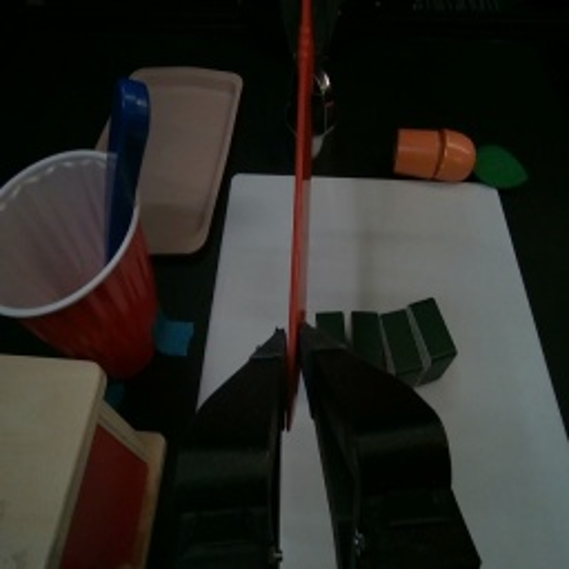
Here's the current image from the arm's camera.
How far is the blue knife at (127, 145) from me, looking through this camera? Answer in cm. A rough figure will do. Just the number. 17
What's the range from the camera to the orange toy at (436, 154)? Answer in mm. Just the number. 329
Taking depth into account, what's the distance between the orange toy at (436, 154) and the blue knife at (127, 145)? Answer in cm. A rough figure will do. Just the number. 28
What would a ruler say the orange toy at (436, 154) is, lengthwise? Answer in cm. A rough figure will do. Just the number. 7
